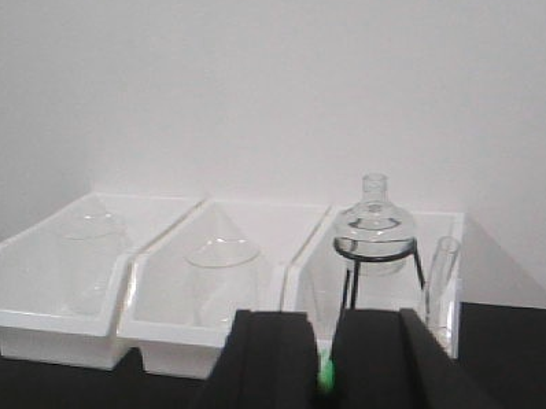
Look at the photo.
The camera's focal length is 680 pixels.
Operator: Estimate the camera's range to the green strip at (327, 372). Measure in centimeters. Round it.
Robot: Depth: 10 cm.
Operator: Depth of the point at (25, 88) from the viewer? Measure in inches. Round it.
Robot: It's about 34 in away.
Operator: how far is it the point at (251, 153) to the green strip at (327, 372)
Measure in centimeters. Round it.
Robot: My estimate is 71 cm.
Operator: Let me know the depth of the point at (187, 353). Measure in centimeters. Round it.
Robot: Maybe 66 cm.
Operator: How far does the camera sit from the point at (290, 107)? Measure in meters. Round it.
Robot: It's roughly 0.77 m from the lens.
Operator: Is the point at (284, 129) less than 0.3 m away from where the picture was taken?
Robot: no
